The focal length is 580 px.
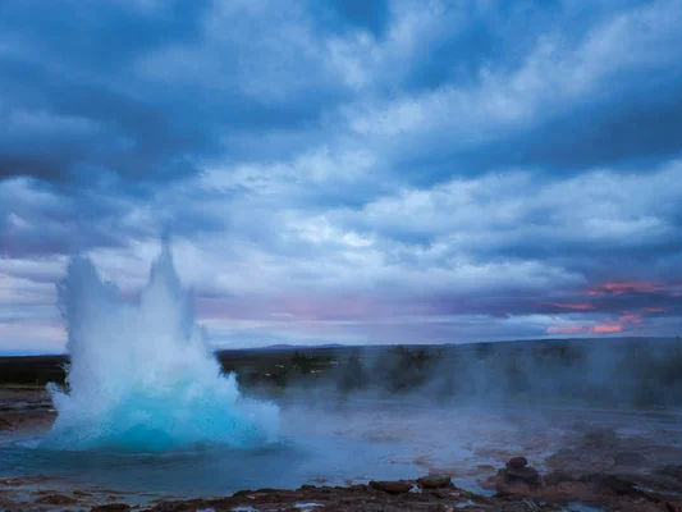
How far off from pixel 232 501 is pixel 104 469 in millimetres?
4021

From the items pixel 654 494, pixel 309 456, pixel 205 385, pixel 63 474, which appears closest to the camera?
pixel 654 494

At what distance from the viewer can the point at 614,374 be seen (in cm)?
2711

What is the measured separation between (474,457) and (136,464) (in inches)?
256

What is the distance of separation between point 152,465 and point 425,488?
5304 millimetres

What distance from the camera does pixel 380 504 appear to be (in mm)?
7037

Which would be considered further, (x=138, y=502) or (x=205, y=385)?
(x=205, y=385)

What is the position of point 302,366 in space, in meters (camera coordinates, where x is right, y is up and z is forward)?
(-2.81, -8.12, 42.37)

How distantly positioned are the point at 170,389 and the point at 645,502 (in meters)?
9.79

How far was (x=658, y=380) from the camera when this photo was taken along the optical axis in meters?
24.8

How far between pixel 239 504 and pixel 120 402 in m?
6.94

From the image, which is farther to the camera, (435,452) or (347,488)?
(435,452)

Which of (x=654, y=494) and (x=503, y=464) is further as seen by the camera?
(x=503, y=464)

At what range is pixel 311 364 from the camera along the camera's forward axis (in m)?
52.0

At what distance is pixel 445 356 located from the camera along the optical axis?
4661cm

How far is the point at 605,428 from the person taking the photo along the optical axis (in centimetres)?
1517

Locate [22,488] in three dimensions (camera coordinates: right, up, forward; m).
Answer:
(-4.57, -3.33, 8.30)

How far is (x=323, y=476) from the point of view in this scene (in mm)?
9686

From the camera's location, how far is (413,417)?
18.4m

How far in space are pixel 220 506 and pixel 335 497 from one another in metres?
1.46

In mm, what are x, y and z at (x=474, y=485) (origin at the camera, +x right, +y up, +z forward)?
(2056, -3554, 8941)

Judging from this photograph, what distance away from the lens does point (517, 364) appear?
33329mm

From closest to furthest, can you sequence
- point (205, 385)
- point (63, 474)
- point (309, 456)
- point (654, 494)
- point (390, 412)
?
point (654, 494) < point (63, 474) < point (309, 456) < point (205, 385) < point (390, 412)
